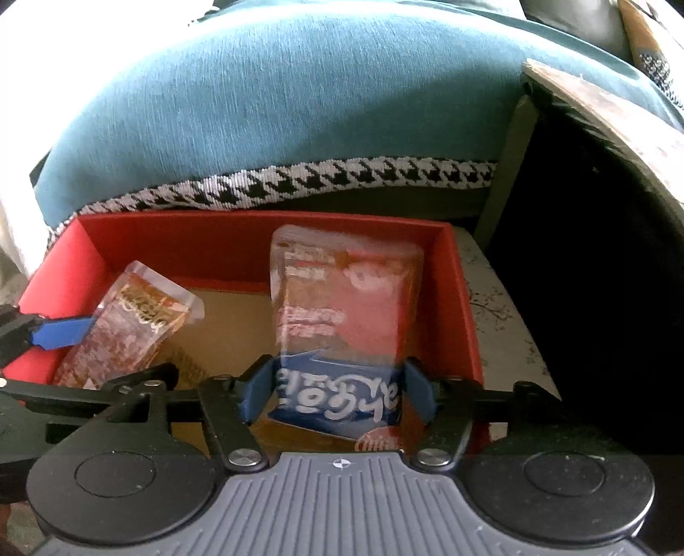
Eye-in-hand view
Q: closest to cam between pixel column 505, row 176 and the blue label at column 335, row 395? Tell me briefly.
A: Looks like the blue label at column 335, row 395.
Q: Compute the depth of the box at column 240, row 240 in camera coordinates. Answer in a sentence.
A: The depth is 20 centimeters.
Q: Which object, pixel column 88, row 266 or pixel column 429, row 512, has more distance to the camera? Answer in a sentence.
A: It's pixel column 88, row 266.
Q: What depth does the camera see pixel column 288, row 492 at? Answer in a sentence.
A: It's about 5 centimeters away.
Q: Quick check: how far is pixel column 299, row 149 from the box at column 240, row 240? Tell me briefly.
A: About 7 centimeters apart.
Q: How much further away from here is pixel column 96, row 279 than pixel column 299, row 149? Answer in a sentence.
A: The gap is 4 centimeters.
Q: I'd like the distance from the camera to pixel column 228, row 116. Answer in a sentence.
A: It's about 15 centimeters away.
